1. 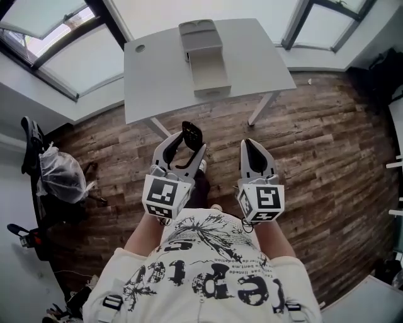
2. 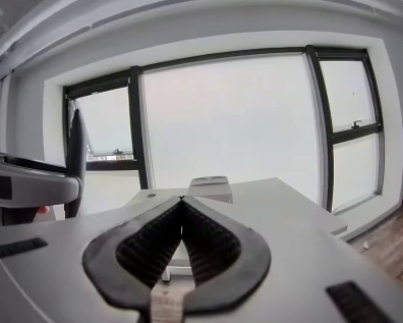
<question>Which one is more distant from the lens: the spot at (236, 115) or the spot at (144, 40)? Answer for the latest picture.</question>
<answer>the spot at (236, 115)</answer>
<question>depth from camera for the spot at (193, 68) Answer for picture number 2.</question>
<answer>approx. 1.177 m</answer>
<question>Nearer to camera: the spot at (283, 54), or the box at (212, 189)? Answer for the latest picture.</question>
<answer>the box at (212, 189)</answer>
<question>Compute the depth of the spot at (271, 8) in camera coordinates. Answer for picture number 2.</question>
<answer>approx. 0.759 m</answer>
